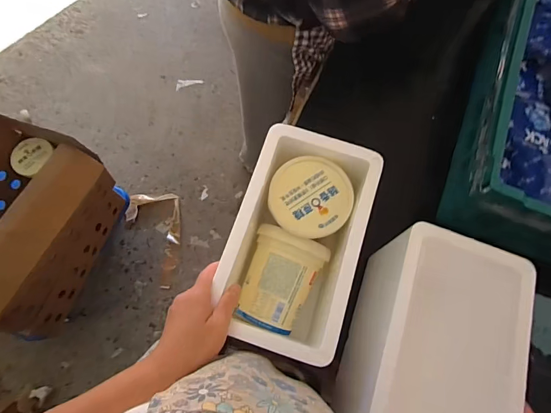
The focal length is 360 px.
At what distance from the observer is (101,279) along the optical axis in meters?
1.38

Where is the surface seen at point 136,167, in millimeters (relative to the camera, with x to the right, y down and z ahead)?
(-586, -164, 1520)

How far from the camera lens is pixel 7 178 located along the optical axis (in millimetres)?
1044

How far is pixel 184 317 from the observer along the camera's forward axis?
40.6 cm

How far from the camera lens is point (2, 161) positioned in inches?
39.64

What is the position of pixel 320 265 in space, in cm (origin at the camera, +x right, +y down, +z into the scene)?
(6.7, 8.8, 54.2)

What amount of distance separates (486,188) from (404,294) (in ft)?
0.70

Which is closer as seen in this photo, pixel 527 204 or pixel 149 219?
pixel 527 204

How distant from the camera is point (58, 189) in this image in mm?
944

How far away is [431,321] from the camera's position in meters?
0.49

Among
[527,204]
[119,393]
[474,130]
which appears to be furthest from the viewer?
[474,130]

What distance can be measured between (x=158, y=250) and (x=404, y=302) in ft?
3.87

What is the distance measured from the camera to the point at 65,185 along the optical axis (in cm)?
95.5

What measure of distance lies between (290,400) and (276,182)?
0.28m

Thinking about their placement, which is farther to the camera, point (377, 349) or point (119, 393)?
point (377, 349)

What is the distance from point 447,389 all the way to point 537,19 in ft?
2.24

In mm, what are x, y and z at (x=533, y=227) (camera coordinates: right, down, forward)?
(380, 31, 533)

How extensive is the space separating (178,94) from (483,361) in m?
1.53

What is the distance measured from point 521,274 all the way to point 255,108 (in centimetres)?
69.9

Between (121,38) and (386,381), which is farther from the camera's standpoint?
(121,38)

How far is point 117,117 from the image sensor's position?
1594 mm

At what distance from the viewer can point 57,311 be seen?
3.561 ft

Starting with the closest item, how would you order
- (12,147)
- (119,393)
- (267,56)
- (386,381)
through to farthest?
(119,393)
(386,381)
(267,56)
(12,147)
